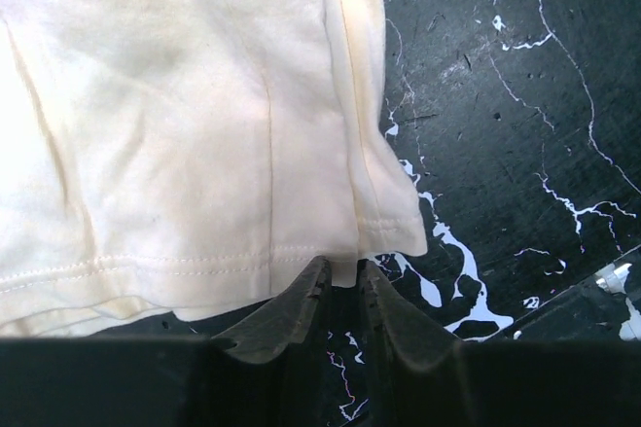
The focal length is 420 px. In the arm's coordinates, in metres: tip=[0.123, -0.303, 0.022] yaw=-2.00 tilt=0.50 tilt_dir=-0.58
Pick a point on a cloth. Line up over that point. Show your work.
Cloth: pixel (170, 158)
Where the gripper would land: (343, 266)
Gap right in the picture ~ -0.054 m
Gap up in the picture ~ 0.041 m
Picture right, in the arm's axes = (cos(yaw), sin(yaw)) = (cos(-2.00), sin(-2.00)) = (-0.416, -0.909)
Picture up, in the arm's axes = (-sin(yaw), cos(yaw)) = (0.909, -0.416)
Move = gap right * picture right + gap up * picture up = -0.054 * (-0.416, -0.909) + 0.041 * (0.909, -0.416) = (0.060, 0.032) m
Goal = tip + move = (0.123, -0.303) + (0.060, 0.032) = (0.183, -0.271) m
Distance to move = sqrt(0.060**2 + 0.032**2) = 0.068 m
Lined up before moving (within 0.02 m)? 0.068 >= 0.02, so no
